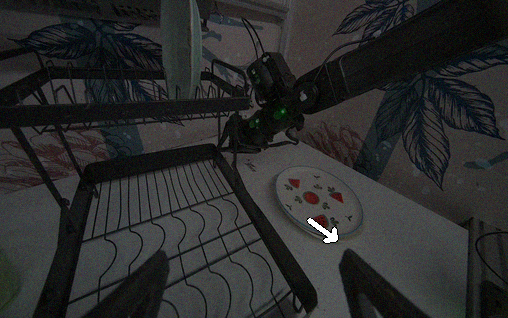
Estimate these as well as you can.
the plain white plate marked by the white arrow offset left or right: 171 mm right
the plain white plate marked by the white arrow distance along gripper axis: 189 mm
